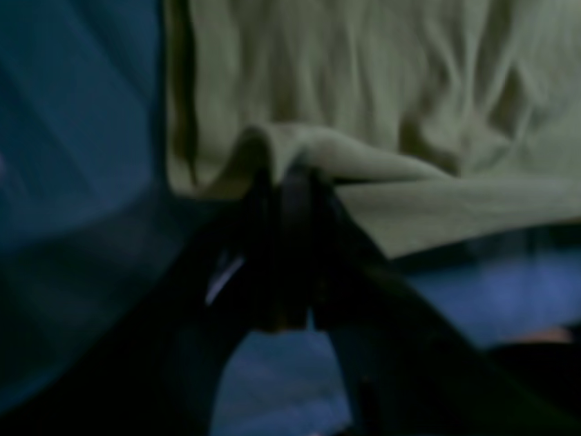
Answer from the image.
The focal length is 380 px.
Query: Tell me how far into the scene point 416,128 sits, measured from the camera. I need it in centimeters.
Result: 20.9 cm
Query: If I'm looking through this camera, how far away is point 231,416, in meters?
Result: 0.169 m
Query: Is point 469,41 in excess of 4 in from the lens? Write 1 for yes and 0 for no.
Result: 1
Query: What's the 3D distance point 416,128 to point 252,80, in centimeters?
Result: 9.6 cm
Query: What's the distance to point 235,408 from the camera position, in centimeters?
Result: 17.0 cm
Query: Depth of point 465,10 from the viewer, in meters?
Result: 0.226 m
